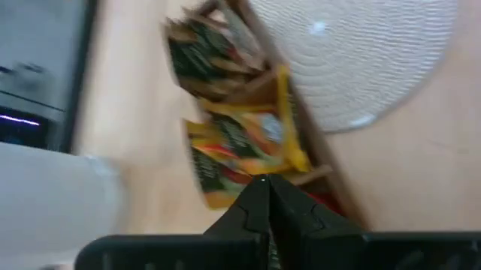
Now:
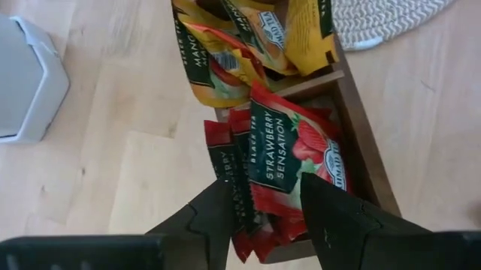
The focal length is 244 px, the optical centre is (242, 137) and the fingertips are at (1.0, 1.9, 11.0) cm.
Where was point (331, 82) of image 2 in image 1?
[322, 177]
